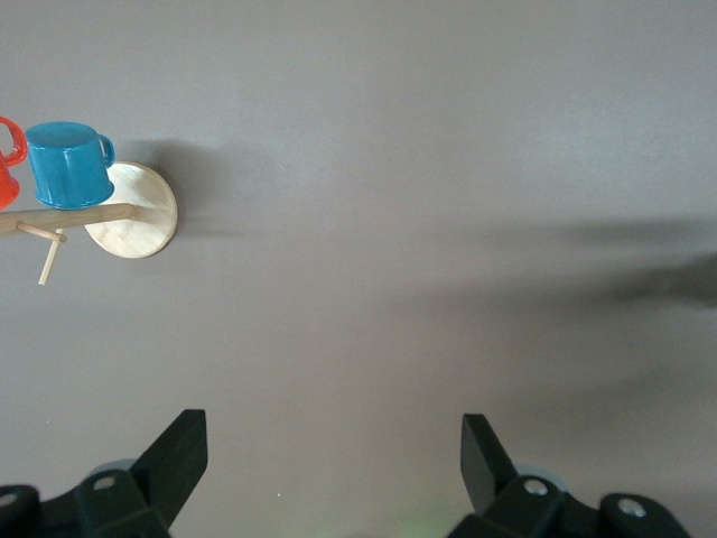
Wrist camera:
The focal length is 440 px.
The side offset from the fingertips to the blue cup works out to 0.281 m to the left.
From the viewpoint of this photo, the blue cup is 0.430 m away.
